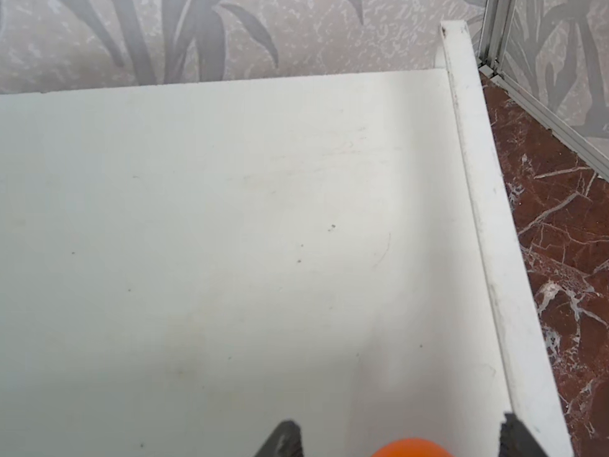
Depth to point (x=370, y=254), please. (in millimetres)
=> Around 147 mm
Depth to point (x=315, y=252), please. (in millimetres)
=> Around 152 mm
Depth to point (x=349, y=177), please. (in millimetres)
=> Around 164 mm
Depth to point (x=102, y=283), please. (in millimetres)
=> Around 164 mm
Depth to point (x=553, y=110), please. (in millimetres)
=> Around 612 mm
Depth to point (x=580, y=290), please. (in millimetres)
=> Around 437 mm
So how far away from us is point (x=517, y=311) in this picture in millimetres?
=> Around 104 mm
